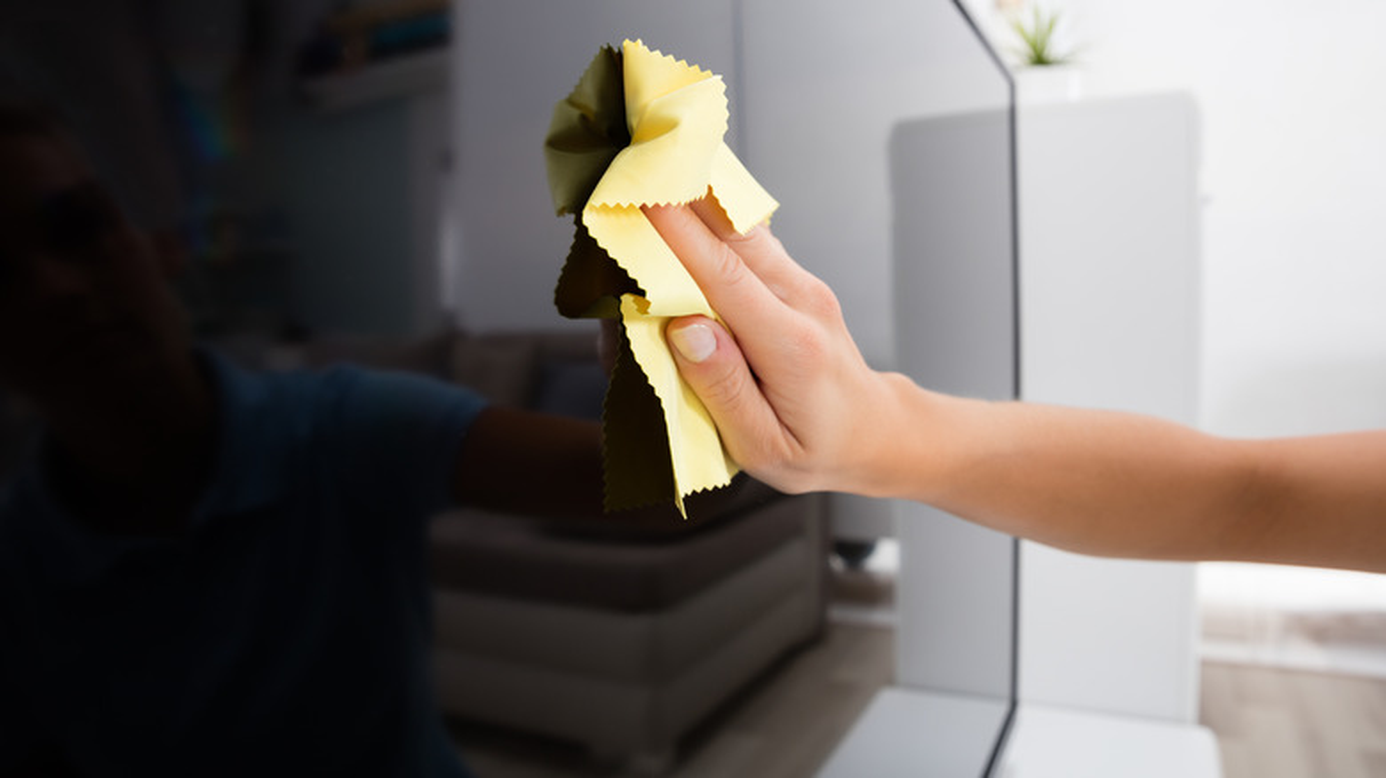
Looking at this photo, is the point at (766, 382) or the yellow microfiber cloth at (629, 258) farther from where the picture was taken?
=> The point at (766, 382).
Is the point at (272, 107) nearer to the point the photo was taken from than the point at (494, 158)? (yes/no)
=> Yes.
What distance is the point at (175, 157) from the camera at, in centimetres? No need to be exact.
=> Roughly 45 centimetres.
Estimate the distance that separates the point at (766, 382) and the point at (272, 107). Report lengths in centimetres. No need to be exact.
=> Roughly 30 centimetres.
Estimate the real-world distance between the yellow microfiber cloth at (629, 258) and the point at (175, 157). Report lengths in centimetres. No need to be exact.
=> Roughly 20 centimetres.
